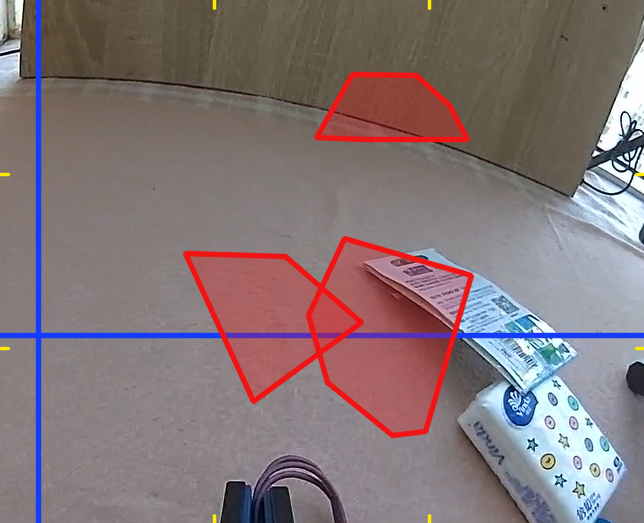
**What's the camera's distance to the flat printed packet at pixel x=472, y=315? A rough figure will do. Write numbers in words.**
Twenty-two centimetres.

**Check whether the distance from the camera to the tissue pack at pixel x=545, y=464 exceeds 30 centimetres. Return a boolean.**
False

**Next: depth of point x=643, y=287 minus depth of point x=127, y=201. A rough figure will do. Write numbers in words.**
Thirteen centimetres.

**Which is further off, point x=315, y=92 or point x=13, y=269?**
Point x=315, y=92.

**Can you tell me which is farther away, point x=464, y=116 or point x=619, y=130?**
Point x=619, y=130.

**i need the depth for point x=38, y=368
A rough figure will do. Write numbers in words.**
Sixteen centimetres.

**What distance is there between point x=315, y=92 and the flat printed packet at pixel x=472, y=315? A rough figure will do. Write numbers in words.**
Twenty-six centimetres.

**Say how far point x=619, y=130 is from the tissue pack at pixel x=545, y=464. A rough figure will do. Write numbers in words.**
Fifty-two centimetres.

